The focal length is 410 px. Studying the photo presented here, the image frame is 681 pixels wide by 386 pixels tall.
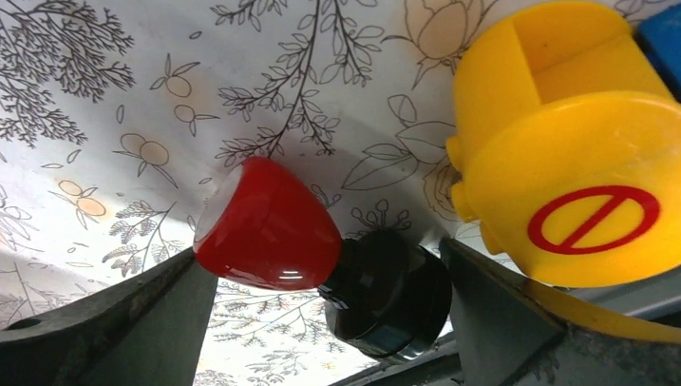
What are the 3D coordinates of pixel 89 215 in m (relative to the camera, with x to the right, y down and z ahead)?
(-0.098, 0.009, 0.157)

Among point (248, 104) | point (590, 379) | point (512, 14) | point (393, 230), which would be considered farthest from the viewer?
point (393, 230)

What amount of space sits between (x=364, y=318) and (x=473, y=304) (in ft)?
0.10

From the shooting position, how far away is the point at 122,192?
144mm

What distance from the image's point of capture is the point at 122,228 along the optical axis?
0.16 metres

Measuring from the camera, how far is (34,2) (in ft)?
0.30

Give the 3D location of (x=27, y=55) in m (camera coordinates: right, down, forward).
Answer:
(-0.080, -0.035, 0.103)

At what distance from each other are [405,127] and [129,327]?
8.0 cm

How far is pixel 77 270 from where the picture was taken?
194 millimetres

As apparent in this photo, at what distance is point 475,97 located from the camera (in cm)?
8.2

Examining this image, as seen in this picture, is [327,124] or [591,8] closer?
[591,8]

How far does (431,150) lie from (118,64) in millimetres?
86

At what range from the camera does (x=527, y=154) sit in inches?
2.85

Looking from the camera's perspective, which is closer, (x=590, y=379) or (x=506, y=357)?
(x=590, y=379)

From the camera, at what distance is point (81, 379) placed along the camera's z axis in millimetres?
66

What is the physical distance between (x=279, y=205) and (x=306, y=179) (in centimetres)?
2.4

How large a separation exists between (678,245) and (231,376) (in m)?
0.30

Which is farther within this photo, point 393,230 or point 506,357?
point 393,230

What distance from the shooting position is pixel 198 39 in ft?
0.31

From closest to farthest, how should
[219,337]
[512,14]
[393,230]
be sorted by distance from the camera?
[512,14] → [393,230] → [219,337]

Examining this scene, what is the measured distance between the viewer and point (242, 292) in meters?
0.20

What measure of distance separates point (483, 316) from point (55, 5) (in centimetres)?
12.7

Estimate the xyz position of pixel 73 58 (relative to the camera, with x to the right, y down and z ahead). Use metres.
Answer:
(-0.068, -0.034, 0.102)
